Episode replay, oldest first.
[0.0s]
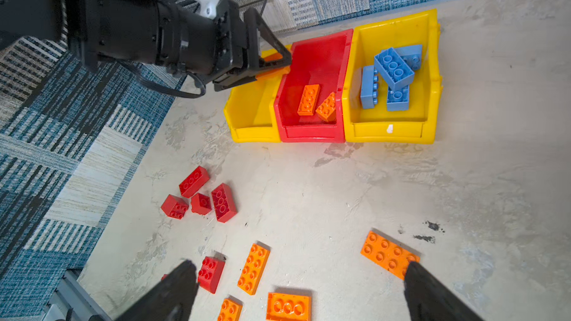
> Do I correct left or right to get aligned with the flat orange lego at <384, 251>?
Right.
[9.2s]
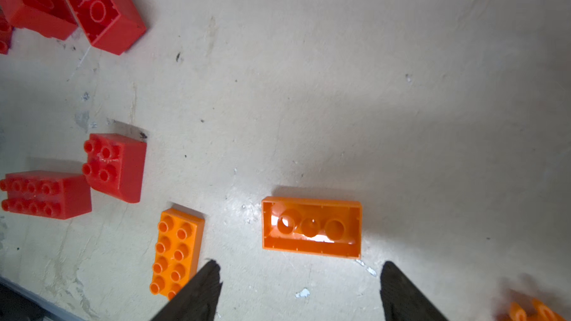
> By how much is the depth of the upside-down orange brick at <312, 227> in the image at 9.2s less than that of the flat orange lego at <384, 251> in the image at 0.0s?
135 millimeters.
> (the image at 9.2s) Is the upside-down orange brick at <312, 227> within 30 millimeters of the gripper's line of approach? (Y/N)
Y.
